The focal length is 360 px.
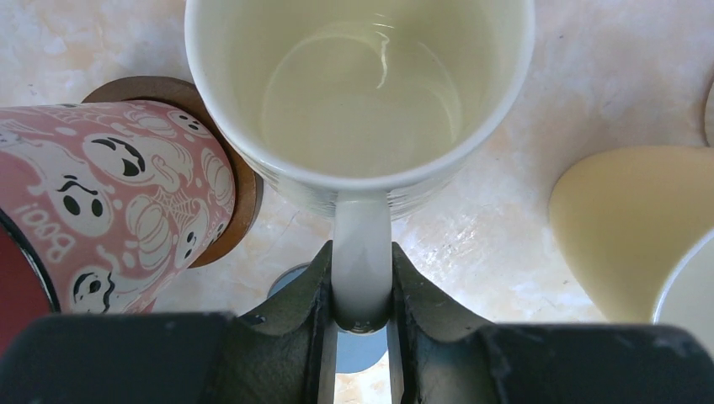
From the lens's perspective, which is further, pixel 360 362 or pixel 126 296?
pixel 360 362

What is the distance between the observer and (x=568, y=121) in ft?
0.612

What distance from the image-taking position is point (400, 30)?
0.522 feet

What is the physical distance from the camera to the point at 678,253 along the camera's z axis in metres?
0.101

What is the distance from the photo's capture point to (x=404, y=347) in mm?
88

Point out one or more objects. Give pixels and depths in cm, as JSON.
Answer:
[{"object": "cream mug", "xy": [362, 84], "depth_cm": 16.8}, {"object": "pink ghost mug", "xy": [109, 202], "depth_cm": 10.8}]

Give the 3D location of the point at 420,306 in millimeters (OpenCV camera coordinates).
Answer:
(13, 24, 82)

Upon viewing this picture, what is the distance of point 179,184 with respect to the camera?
0.143 meters

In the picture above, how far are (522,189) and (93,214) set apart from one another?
0.191 meters

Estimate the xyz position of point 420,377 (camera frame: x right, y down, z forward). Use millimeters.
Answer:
(11, 32, 66)

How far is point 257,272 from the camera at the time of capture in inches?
8.89

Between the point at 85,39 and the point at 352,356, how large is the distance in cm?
23.9

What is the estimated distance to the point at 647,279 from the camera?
0.355 feet

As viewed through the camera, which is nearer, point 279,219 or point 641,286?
point 641,286

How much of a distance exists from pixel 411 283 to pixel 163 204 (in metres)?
0.093

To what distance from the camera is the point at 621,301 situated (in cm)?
12.1

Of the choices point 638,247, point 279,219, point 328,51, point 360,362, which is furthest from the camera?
point 360,362

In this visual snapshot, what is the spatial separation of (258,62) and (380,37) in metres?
0.059
